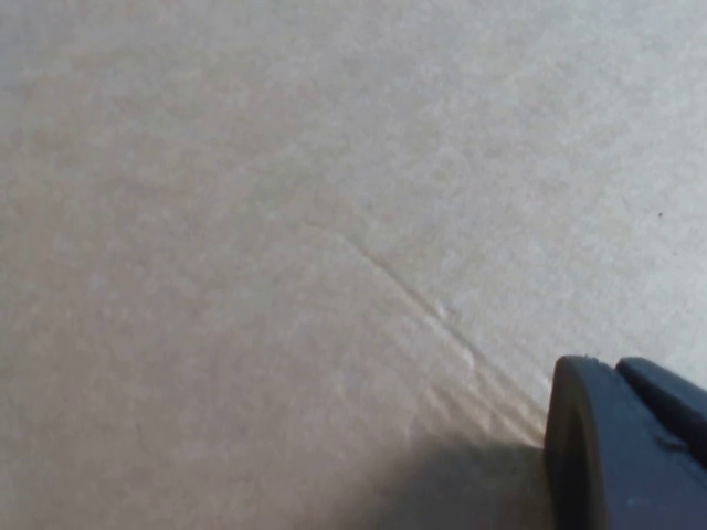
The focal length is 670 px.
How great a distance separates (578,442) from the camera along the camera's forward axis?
0.100 m

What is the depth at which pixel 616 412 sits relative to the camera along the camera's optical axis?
0.316 feet

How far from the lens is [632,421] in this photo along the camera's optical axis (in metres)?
0.094

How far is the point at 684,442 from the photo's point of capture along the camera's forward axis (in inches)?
3.55

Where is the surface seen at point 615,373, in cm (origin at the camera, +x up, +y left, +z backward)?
(-1.7, -4.4, -11.3)

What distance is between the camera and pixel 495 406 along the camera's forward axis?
13.0 cm

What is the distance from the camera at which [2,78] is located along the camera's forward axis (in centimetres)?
16.3

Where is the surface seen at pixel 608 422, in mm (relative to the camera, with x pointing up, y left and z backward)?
(-21, -35, -93)

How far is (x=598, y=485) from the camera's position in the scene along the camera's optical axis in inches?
3.15

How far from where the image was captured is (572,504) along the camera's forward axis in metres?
0.103

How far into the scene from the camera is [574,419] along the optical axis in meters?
0.102

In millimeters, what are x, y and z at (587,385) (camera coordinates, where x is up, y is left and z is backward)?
(-17, -35, -103)
